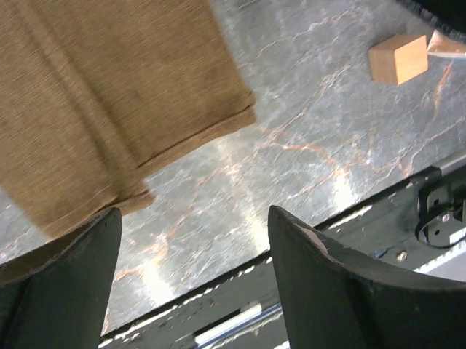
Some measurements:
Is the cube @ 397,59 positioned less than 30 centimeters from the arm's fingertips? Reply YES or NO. YES
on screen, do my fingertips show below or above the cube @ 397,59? below
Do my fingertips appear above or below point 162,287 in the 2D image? above
